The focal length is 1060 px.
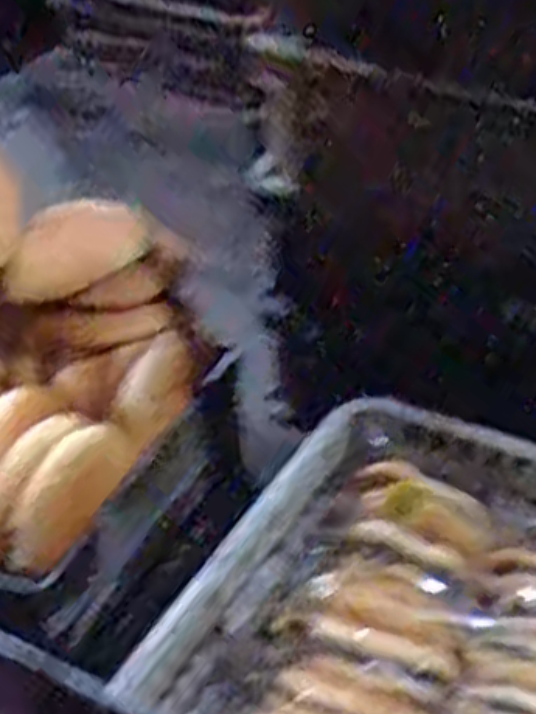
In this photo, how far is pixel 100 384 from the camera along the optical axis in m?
0.960

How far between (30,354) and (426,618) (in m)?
0.420

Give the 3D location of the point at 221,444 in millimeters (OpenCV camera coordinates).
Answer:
(-45, 85, 1024)

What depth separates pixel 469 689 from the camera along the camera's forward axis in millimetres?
808

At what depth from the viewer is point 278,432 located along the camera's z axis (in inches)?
45.89

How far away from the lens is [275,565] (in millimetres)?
891

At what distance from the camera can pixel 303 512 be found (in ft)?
3.122

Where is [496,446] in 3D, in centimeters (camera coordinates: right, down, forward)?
(20.2, 7.9, 93.3)

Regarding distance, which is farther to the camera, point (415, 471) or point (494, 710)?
point (415, 471)

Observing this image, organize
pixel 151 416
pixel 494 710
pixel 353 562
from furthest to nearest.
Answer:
pixel 151 416
pixel 353 562
pixel 494 710

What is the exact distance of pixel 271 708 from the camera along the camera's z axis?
30.83 inches

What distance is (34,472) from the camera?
852mm

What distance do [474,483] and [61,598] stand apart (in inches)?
14.58

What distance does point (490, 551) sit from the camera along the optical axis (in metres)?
0.910

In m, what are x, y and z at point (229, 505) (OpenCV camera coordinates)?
(-0.038, 0.143, 1.019)

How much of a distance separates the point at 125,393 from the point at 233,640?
0.862ft

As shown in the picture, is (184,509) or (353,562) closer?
(353,562)

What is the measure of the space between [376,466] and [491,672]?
0.224m

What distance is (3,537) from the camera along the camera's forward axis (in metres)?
0.826

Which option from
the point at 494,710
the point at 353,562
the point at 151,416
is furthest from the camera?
the point at 151,416

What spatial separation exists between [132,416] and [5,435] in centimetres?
14.5

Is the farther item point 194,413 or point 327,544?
point 194,413
